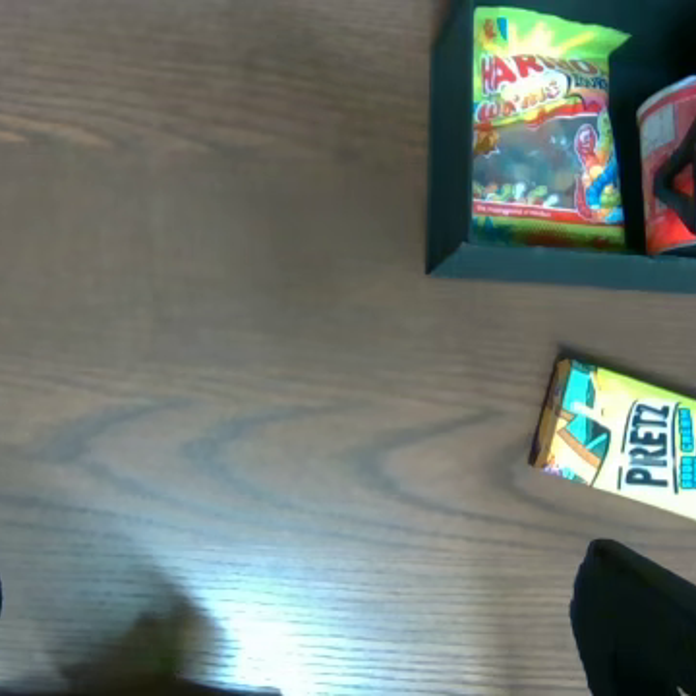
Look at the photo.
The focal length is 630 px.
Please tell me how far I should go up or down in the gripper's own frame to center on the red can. Up: 3.6 centimeters.
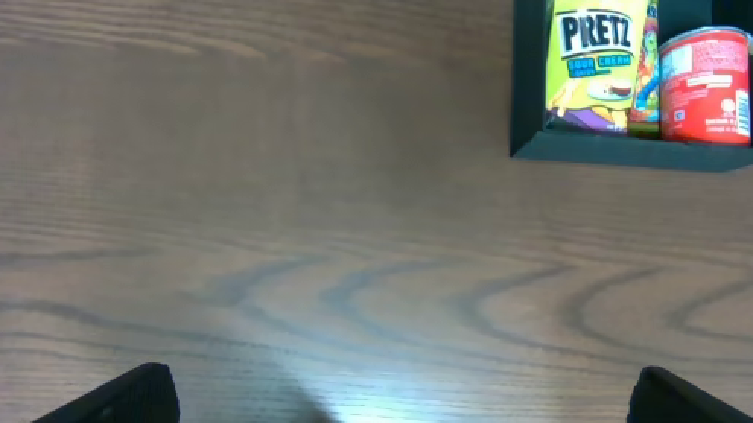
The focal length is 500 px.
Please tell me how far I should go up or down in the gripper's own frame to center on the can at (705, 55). Up: 1.4 centimeters.
